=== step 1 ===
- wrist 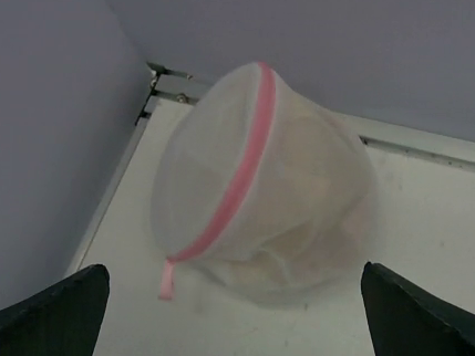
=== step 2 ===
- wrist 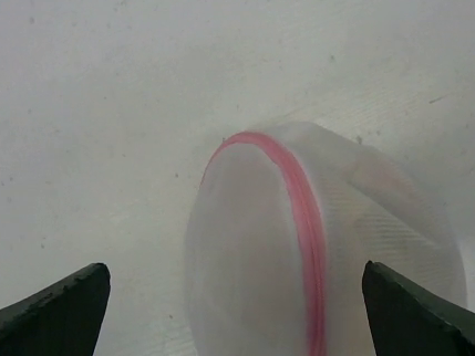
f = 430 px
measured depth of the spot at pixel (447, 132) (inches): 12.1
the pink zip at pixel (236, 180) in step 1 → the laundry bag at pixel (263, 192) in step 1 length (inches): 0.7
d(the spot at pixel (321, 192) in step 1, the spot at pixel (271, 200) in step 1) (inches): 1.5
